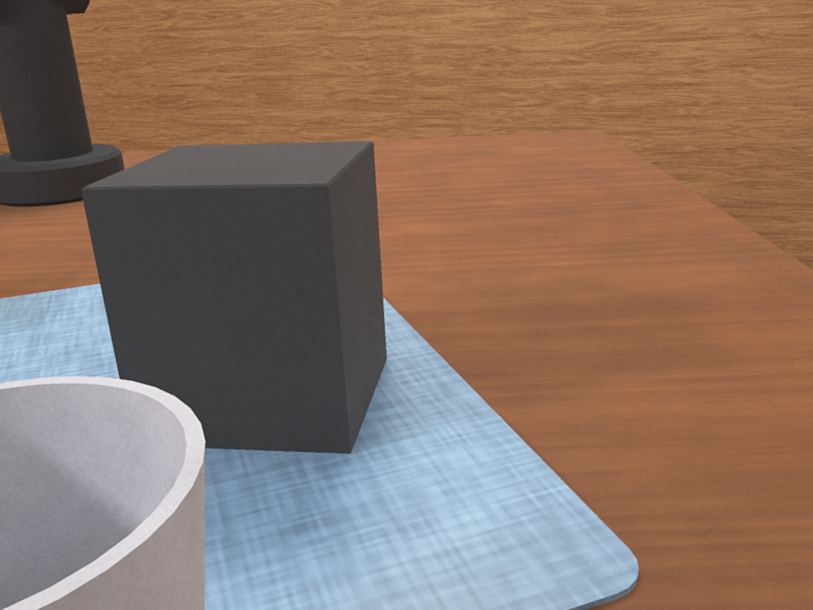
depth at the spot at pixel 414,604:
20.2 cm
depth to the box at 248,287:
25.2 cm
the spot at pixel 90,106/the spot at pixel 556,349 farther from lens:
the spot at pixel 90,106
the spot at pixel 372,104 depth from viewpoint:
302.9 cm
